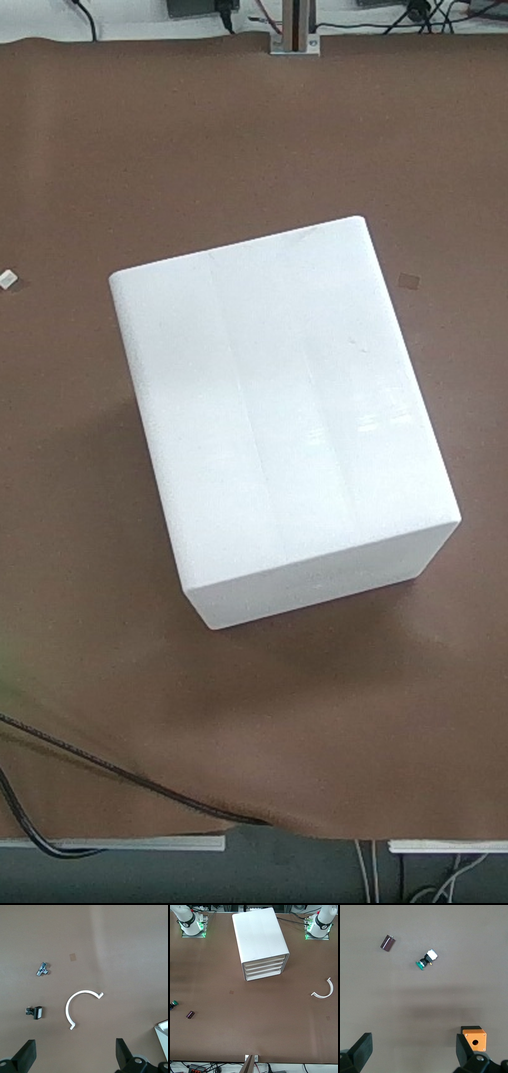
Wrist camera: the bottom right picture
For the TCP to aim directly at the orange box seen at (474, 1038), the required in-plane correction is nineteen centimetres right and seventeen centimetres down.
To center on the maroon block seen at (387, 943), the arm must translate left.
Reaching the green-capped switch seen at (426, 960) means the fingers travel two centimetres right, eleven centimetres up and thirty-six centimetres forward.
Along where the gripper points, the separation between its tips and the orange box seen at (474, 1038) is thirty-three centimetres.
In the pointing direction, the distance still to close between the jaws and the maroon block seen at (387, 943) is thirty-six centimetres.
